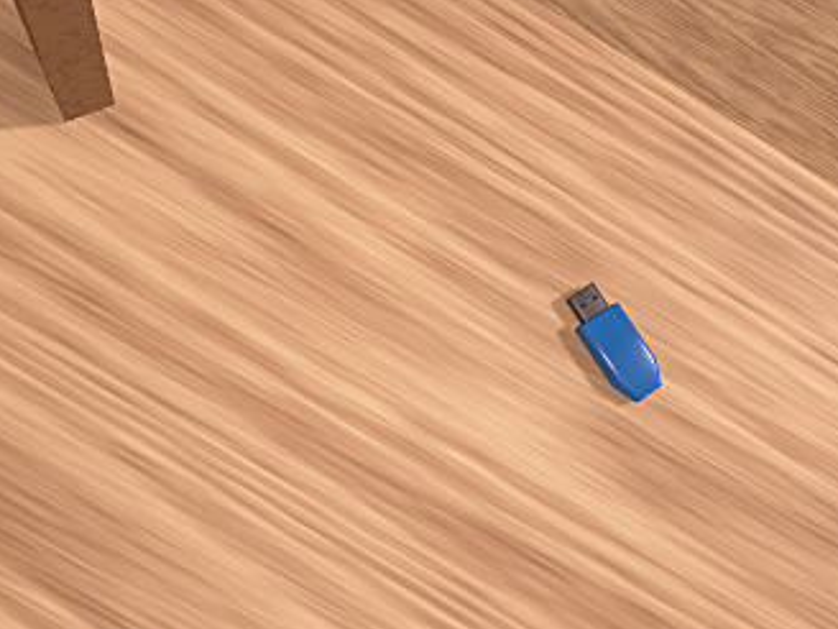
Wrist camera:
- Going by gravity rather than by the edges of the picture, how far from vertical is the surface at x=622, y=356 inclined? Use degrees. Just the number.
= 89
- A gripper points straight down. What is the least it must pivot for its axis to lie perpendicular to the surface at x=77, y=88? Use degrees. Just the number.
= 90
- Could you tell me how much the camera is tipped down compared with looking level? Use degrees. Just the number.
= 75
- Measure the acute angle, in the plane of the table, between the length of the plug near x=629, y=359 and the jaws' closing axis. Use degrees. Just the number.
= 56
